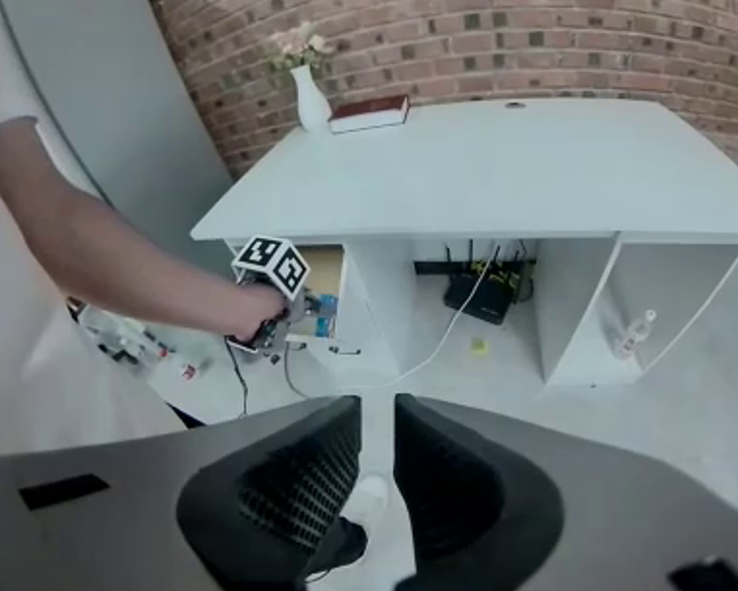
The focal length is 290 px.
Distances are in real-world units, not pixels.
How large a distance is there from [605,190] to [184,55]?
4.837 ft

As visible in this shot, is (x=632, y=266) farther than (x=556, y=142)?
Yes

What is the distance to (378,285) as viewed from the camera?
88.1 cm

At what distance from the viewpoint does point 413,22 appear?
666mm

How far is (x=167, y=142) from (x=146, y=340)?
109.5cm

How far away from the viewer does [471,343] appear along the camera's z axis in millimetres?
1232

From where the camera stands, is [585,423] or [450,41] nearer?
[450,41]

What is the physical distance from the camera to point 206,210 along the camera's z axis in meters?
1.111

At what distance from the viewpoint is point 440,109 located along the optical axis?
0.830 m

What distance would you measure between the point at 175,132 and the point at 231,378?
115.2 centimetres

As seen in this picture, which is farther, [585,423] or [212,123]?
[212,123]

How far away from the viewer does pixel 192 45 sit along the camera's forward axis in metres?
0.781

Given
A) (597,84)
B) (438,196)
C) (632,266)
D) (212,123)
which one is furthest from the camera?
(212,123)

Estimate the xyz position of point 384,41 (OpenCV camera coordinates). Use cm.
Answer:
(5.3, -81.3, 72.8)

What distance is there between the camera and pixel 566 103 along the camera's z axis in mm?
709

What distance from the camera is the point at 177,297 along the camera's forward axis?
32.0 cm

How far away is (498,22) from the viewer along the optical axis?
2.018ft

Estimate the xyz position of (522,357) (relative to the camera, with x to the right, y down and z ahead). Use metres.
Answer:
(0.625, 0.268, 1.134)

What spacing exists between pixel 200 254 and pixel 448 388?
1.144 m

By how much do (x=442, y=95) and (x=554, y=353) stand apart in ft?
3.227

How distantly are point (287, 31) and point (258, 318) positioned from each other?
0.888 meters

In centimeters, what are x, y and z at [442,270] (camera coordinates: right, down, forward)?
(37.4, -12.3, 145.6)

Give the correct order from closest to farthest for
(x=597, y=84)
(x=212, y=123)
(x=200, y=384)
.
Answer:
1. (x=597, y=84)
2. (x=212, y=123)
3. (x=200, y=384)
